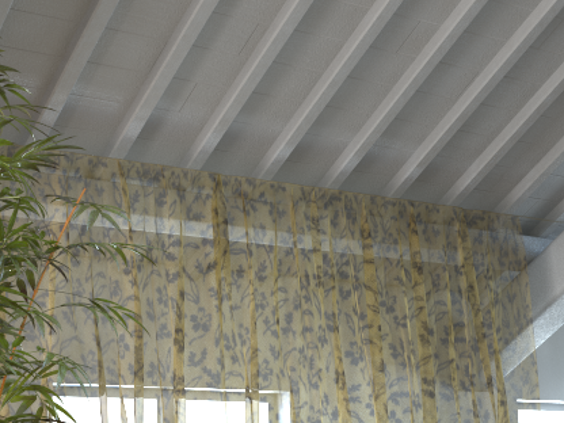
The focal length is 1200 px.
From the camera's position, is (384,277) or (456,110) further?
(384,277)

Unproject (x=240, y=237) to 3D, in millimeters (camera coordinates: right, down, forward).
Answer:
(-384, 246, 11108)

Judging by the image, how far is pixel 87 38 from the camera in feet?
16.8

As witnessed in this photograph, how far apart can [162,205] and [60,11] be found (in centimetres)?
606

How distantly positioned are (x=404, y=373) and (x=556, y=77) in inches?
220

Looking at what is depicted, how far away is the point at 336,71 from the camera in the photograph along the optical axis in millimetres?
5753

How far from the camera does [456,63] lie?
6.06 metres

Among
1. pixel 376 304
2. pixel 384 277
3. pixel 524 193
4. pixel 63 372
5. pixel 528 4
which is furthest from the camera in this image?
pixel 376 304

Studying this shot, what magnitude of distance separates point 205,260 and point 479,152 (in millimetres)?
4676

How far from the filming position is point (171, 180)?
36.0 feet

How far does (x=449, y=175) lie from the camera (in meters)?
6.82

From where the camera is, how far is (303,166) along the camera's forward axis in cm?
635

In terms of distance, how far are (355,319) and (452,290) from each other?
8.20 feet

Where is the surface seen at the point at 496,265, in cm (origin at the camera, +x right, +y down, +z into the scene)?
(208, 52, 1178)

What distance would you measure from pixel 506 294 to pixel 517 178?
5243 millimetres

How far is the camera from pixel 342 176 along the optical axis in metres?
6.42

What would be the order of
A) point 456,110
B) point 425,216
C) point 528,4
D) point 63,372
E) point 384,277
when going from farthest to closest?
point 425,216 → point 384,277 → point 456,110 → point 528,4 → point 63,372

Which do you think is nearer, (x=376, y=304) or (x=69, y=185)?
(x=69, y=185)

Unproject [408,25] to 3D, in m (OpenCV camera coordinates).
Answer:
(0.59, -0.87, 5.74)

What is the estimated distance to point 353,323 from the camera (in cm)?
1131

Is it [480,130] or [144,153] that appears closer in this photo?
[144,153]

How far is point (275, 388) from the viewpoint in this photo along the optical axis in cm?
1053

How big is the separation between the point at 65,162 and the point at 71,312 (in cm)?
162
